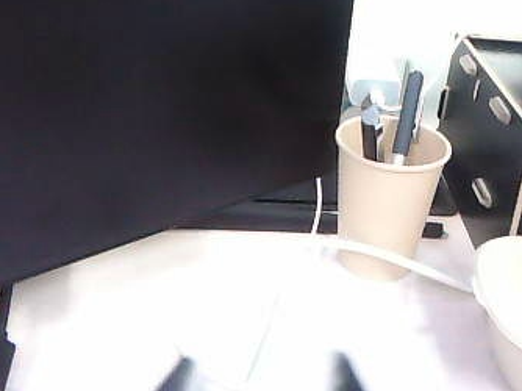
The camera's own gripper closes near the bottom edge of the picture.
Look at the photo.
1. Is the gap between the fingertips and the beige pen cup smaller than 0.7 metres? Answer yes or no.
Yes.
